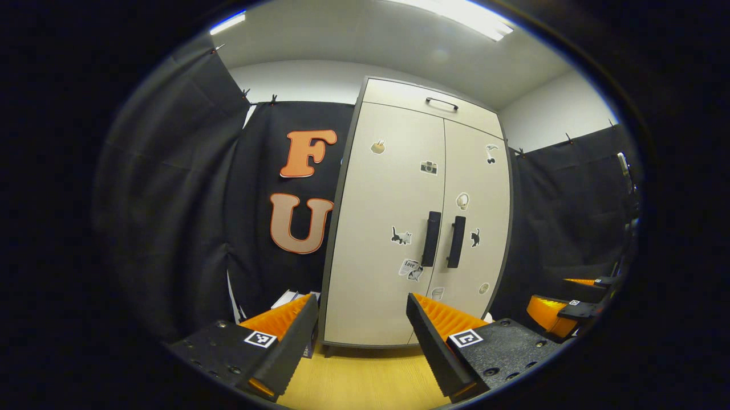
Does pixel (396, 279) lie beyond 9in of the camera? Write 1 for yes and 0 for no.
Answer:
1
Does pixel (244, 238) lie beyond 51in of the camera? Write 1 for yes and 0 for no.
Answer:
0
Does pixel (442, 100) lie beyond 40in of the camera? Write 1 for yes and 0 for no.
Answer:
0
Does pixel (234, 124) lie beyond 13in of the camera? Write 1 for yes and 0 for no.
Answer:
1
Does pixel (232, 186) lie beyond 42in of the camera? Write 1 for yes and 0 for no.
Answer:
0
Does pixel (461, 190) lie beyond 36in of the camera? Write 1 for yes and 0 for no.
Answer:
0
